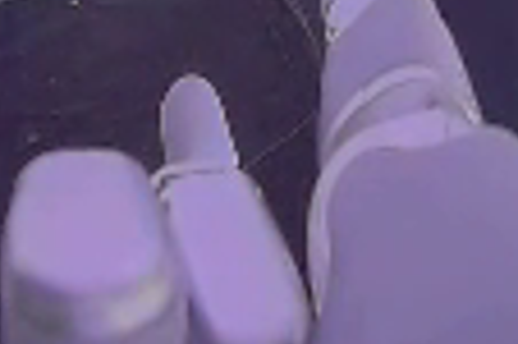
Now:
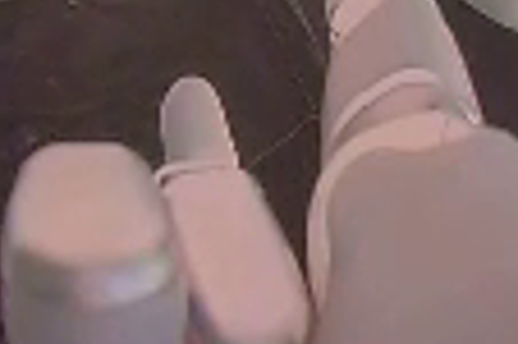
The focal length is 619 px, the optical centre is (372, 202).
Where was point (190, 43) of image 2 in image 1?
[190, 43]
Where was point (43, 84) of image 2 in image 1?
[45, 84]
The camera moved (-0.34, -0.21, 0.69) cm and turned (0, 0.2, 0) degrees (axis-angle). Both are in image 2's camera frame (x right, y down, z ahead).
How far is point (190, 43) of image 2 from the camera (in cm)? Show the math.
In image 1: (190, 43)
Lens distortion: too large to triangulate
Estimated depth ≈ 84.1 cm
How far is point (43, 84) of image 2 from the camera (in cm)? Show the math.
In image 1: (45, 84)
Lens distortion: too large to triangulate
Estimated depth ≈ 70.9 cm
